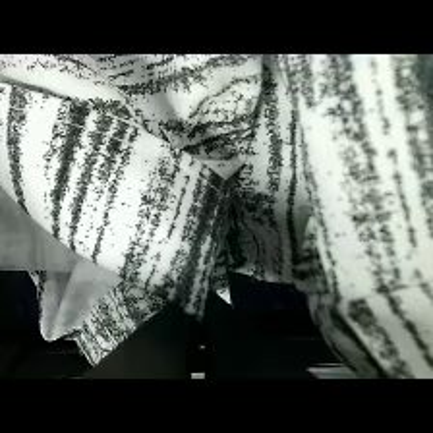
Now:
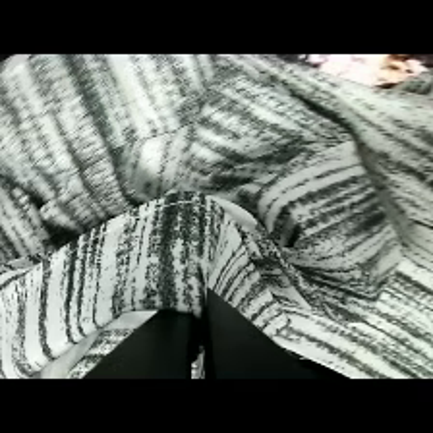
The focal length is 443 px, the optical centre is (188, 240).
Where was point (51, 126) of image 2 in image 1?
out of view
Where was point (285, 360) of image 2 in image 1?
on the gripper
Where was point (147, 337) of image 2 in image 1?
on the gripper
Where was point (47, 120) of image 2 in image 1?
out of view
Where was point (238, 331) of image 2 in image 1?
on the gripper
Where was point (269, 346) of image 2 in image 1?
on the gripper
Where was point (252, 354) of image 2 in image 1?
on the gripper
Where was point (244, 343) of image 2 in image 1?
on the gripper
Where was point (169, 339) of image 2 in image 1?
on the gripper
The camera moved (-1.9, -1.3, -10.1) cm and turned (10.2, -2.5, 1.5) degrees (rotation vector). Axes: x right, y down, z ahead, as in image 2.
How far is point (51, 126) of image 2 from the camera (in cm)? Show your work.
Same point in image 1: out of view, so can't triangulate
Depth ~ 27.1 cm
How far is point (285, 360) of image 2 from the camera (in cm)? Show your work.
Same point in image 1: it moves with the camera, so can't triangulate
Depth ~ 9.4 cm
